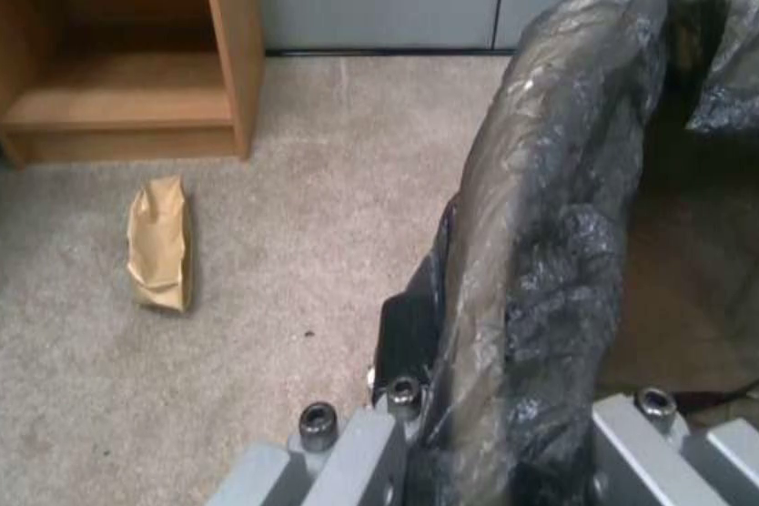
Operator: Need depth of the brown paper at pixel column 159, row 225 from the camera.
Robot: Depth: 71.1 cm.
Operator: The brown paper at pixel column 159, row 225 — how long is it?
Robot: It comes to about 19.4 cm.
